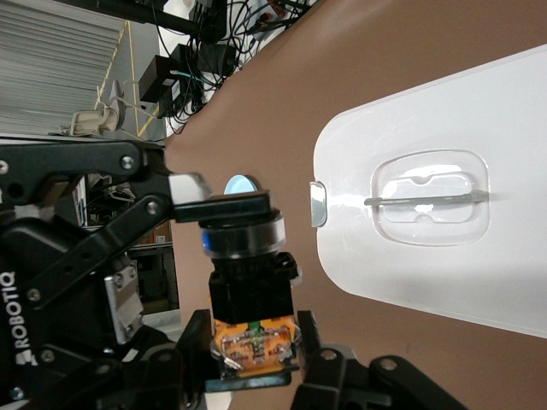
1. how far between the surface at <306, 250> and the surface at <404, 363>
Approximately 61.0 cm
2. What's the distance from my viewpoint to the switch at <251, 290>?
Approximately 13.1 cm
3. Please tell me the depth of the surface at <230, 120> as seen from the camera.
Approximately 95.5 cm
4. What's the distance from my viewpoint to the surface at <393, 250>?
Approximately 37.6 cm
